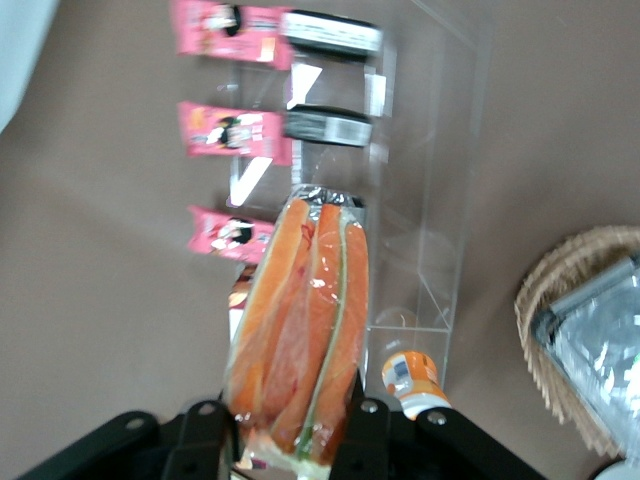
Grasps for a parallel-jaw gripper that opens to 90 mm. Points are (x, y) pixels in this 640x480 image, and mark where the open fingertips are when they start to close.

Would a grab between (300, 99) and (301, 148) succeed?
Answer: Yes

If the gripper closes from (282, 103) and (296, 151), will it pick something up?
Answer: Yes

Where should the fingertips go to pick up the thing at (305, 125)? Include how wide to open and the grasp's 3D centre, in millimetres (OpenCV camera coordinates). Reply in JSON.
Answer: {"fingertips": [[326, 155], [334, 97]], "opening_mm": 51, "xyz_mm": [5, -102, 346]}

